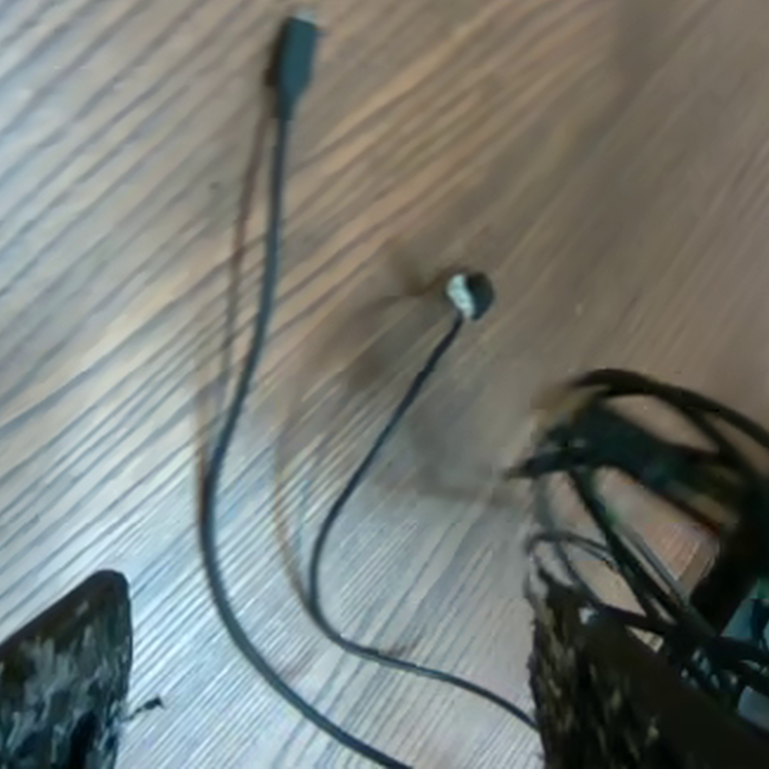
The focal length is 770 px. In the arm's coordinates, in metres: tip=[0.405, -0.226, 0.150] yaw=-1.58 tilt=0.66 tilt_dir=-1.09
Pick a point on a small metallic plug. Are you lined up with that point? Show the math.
Small metallic plug: at (464, 292)
Going straight down, the gripper lands at: (31, 383)
Error right in the picture ≈ 0.171 m
Error up in the picture ≈ 0.020 m
Picture right, in the arm's axes = (cos(yaw), sin(yaw)) = (cos(-1.58), sin(-1.58)) = (-0.009, -1.000)
Picture up, in the arm's axes = (-sin(yaw), cos(yaw)) = (1.000, -0.009)
Move = error right * picture right + error up * picture up = 0.171 * (-0.009, -1.000) + 0.020 * (1.000, -0.009) = (0.018, -0.171) m
Target = tip + move = (0.405, -0.226) + (0.018, -0.171) = (0.423, -0.397) m
Distance to move = sqrt(0.018^2 + (-0.171)^2) = 0.172 m
Lined up (within 0.02 m)? 0.172 >= 0.02, so no
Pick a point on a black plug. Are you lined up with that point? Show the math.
Black plug: at (292, 36)
Going straight down, the gripper lands at: (31, 383)
Error right in the picture ≈ 0.086 m
Error up in the picture ≈ 0.108 m
Picture right, in the arm's axes = (cos(yaw), sin(yaw)) = (cos(-1.58), sin(-1.58)) = (-0.009, -1.000)
Picture up, in the arm's axes = (-sin(yaw), cos(yaw)) = (1.000, -0.009)
Move = error right * picture right + error up * picture up = 0.086 * (-0.009, -1.000) + 0.108 * (1.000, -0.009) = (0.107, -0.087) m
Target = tip + move = (0.405, -0.226) + (0.107, -0.087) = (0.512, -0.313) m
Distance to move = sqrt(0.107^2 + (-0.087)^2) = 0.138 m
Lined up (within 0.02 m)? 0.138 >= 0.02, so no
